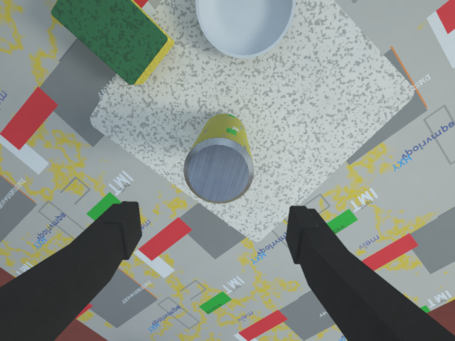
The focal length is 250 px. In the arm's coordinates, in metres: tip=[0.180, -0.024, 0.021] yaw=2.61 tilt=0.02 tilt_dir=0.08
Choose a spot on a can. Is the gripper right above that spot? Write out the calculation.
Can: pixel (220, 161)
Spot straight below the gripper: (221, 167)
Offset right in the image ≈ -0.002 m
Offset up in the image ≈ 0.005 m
Image right, in the arm's axes = (cos(yaw), sin(yaw)) = (cos(2.61), sin(2.61)) = (-0.862, 0.507)
Image up, in the arm's axes = (-sin(yaw), cos(yaw)) = (-0.507, -0.862)
Move = offset right × image right + offset up × image up = -0.002 × (-0.862, 0.507) + 0.005 × (-0.507, -0.862) = (-0.001, -0.005) m
New position = tip + move = (0.180, -0.024) + (-0.001, -0.005) = (0.179, -0.029) m
Length of the move = √((-0.001)² + (-0.005)²) = 0.005 m
Lined up (within 0.02 m)? 0.005 < 0.02, so yes
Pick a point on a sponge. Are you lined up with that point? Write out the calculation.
Sponge: pixel (116, 35)
Spot straight below the gripper: (221, 167)
Offset right in the image ≈ -0.107 m
Offset up in the image ≈ 0.097 m
Image right, in the arm's axes = (cos(yaw), sin(yaw)) = (cos(2.61), sin(2.61)) = (-0.862, 0.507)
Image up, in the arm's axes = (-sin(yaw), cos(yaw)) = (-0.507, -0.862)
Move = offset right × image right + offset up × image up = -0.107 × (-0.862, 0.507) + 0.097 × (-0.507, -0.862) = (0.043, -0.138) m
New position = tip + move = (0.180, -0.024) + (0.043, -0.138) = (0.223, -0.162) m
Length of the move = √(0.043² + (-0.138)²) = 0.145 m
Lined up (within 0.02 m)? 0.145 ≥ 0.02, so no
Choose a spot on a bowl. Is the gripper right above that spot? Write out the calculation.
Bowl: pixel (244, 24)
Spot straight below the gripper: (221, 167)
Offset right in the image ≈ 0.016 m
Offset up in the image ≈ 0.114 m
Image right, in the arm's axes = (cos(yaw), sin(yaw)) = (cos(2.61), sin(2.61)) = (-0.862, 0.507)
Image up, in the arm's axes = (-sin(yaw), cos(yaw)) = (-0.507, -0.862)
Move = offset right × image right + offset up × image up = 0.016 × (-0.862, 0.507) + 0.114 × (-0.507, -0.862) = (-0.072, -0.090) m
New position = tip + move = (0.180, -0.024) + (-0.072, -0.090) = (0.108, -0.114) m
Length of the move = √((-0.072)² + (-0.090)²) = 0.115 m
Lined up (within 0.02 m)? 0.115 ≥ 0.02, so no
